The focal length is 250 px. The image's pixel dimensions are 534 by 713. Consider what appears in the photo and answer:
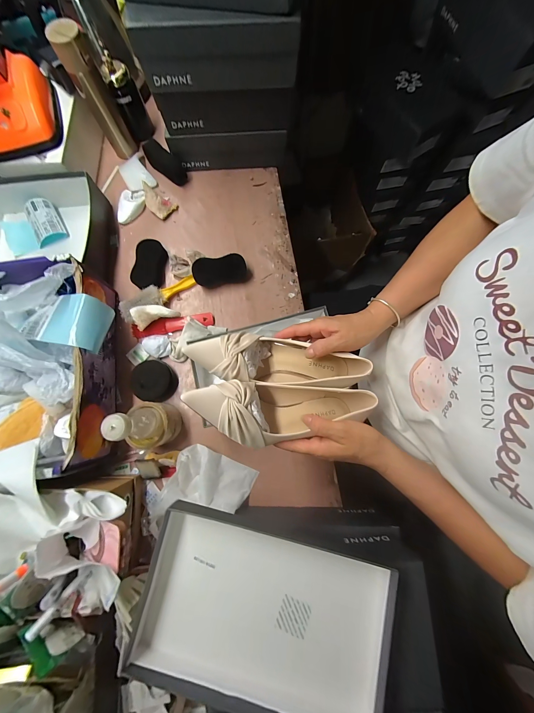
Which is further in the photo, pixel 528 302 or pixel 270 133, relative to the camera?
pixel 270 133

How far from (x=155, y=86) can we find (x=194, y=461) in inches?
29.68

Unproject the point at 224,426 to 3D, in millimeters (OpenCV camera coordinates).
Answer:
(-51, 83, 300)

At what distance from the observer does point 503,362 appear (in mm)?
199

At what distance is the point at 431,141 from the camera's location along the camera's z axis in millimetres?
696

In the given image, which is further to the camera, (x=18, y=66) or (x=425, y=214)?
(x=425, y=214)

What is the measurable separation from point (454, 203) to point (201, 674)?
1.454 m

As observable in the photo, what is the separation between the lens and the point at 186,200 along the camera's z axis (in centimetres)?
68.3

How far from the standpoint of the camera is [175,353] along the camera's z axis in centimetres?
58.8

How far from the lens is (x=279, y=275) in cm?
63.3

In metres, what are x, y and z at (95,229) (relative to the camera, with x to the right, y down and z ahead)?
(-0.423, -0.314, 0.626)

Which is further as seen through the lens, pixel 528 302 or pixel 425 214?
pixel 425 214

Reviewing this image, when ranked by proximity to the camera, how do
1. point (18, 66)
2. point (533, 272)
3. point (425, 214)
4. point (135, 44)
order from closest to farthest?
point (533, 272) < point (135, 44) < point (18, 66) < point (425, 214)

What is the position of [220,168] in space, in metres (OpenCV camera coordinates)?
(-0.126, -0.513, 0.690)

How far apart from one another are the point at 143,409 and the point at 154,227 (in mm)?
478

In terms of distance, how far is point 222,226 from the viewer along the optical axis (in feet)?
2.201

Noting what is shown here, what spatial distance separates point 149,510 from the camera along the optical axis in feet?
1.738

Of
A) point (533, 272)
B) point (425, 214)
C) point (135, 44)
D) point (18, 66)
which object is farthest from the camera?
point (425, 214)

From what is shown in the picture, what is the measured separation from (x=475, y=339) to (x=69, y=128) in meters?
1.010

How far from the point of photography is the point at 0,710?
342 millimetres

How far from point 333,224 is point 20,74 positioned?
3.723 ft

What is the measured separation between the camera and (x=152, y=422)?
48.9 cm

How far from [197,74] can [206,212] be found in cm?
24.7
